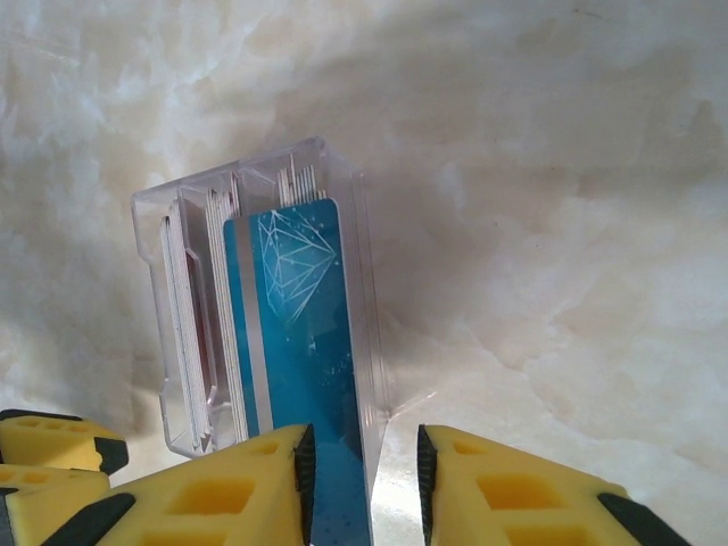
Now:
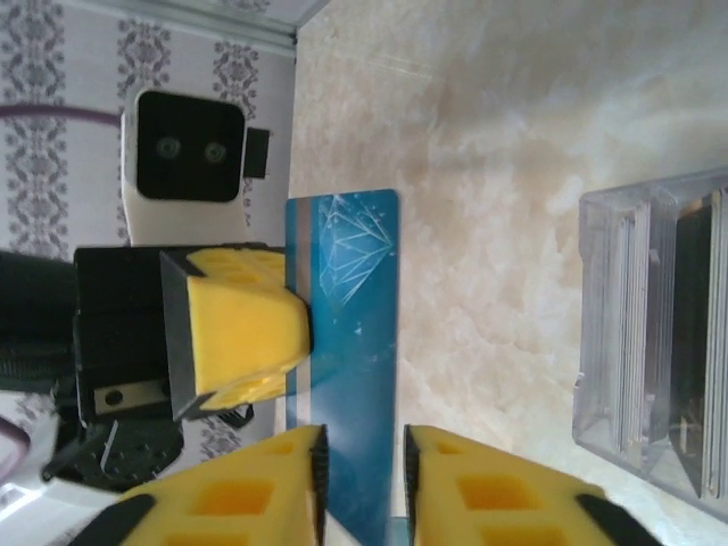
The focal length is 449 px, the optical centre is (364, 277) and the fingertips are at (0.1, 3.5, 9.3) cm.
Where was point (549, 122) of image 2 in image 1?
[125, 114]
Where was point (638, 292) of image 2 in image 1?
[183, 290]
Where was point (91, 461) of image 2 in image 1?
out of view
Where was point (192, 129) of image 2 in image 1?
out of view
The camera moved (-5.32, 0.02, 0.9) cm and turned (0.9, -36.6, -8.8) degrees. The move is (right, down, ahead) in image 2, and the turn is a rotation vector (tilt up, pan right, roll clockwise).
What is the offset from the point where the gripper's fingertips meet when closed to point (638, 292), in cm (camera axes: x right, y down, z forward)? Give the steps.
Match in image 1: (183, 290)
Lens distortion: small
Corrected for the turn = (183, 290) rotated by (-0.9, 36.6, 8.8) degrees = (480, 292)
Disparity in x = 480 - 638 = -158 px
Pixels from centre = 480 - 364 = 116 px
Depth = (focal length * move right - pixels from centre * move ahead) / disparity = (449 * (-5.32) - 116 * 0.9) / (-158) = (-2388.68 - 104.4) / (-158) = -2493.08 / (-158) = 15.8 cm
Right of the camera ~ 9.8 cm
Down from the camera ~ 0.5 cm
From the fingertips = (right, down, depth) - fingertips = (9.8, 0.5, 15.8) - (0.1, 3.5, 9.3) = (9.7, -3.0, 6.5) cm
Between the fingers? no
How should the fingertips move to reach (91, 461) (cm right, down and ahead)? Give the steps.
Match in image 1: out of view, so can't triangulate
Depth ~ 26.3 cm
Right of the camera ~ -16.2 cm
Down from the camera ~ 10.9 cm
From the fingertips = (right, down, depth) - fingertips = (-16.2, 10.9, 26.3) - (0.1, 3.5, 9.3) = (-16.3, 7.4, 17.0) cm
Between the fingers? no
